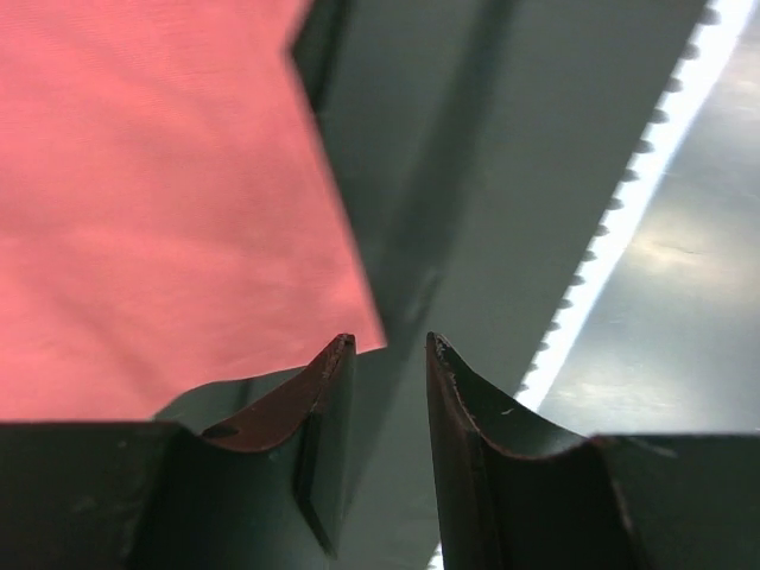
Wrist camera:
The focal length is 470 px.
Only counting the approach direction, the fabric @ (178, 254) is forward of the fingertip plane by 3.6 cm.
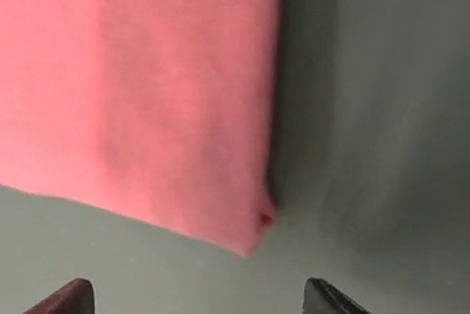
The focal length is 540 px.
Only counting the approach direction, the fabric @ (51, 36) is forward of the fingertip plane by 5.0 cm.
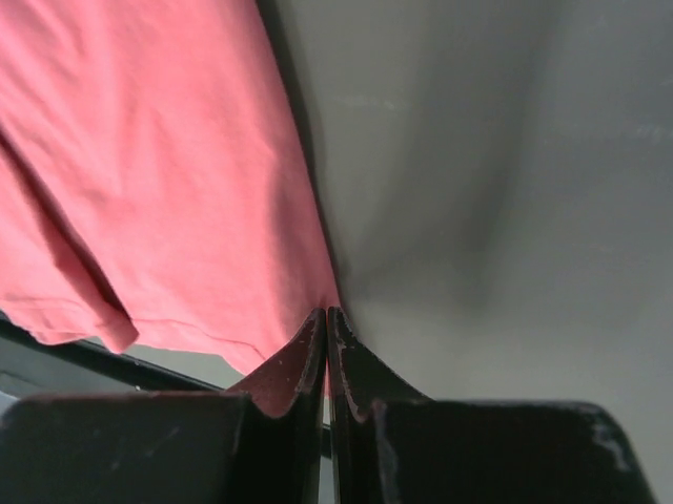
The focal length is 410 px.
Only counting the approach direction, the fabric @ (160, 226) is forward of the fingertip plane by 3.5 cm.
